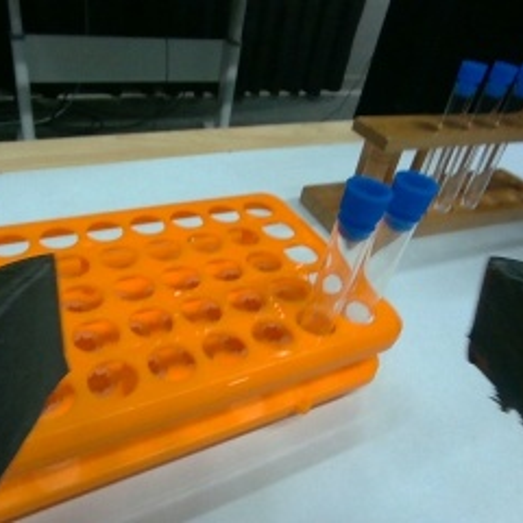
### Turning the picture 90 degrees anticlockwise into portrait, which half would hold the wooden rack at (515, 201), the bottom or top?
top

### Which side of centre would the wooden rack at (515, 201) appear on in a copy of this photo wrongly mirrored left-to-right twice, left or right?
right

